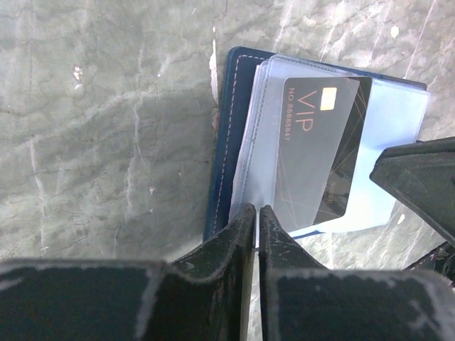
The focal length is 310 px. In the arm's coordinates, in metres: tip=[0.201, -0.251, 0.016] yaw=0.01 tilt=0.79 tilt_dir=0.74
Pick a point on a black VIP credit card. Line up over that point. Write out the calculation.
Black VIP credit card: at (324, 101)
Going straight down, the gripper lands at: (244, 199)
Offset right in the picture ~ 0.036 m
Offset up in the picture ~ 0.049 m
Picture right, in the arm's axes = (cos(yaw), sin(yaw)) = (cos(0.01), sin(0.01)) = (1.000, 0.010)
Picture up, in the arm's axes = (-sin(yaw), cos(yaw)) = (-0.010, 1.000)
Move = offset right * picture right + offset up * picture up = 0.036 * (1.000, 0.010) + 0.049 * (-0.010, 1.000) = (0.036, 0.049) m
New position = tip + move = (0.201, -0.251) + (0.036, 0.049) = (0.237, -0.202) m
Length of the move = sqrt(0.036**2 + 0.049**2) = 0.061 m
Lined up to begin with (within 0.02 m)? 0.061 >= 0.02, so no
